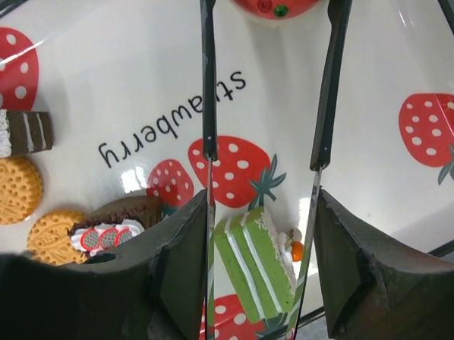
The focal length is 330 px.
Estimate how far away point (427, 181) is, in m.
0.21
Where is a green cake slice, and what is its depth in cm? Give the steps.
Location: (258, 267)
Edges: (229, 276), (284, 253)
Span in pixels = √((284 - 229)² + (276 - 253)²) = 60 px
Physical span ≈ 3.6 cm
Depth = focal length · physical span / span in pixels = 330 · 3.6 / 60 = 19.8 cm
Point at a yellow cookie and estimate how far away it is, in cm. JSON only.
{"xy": [1, 182], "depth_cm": 20.7}
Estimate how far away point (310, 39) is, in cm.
20.0
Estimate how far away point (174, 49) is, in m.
0.20
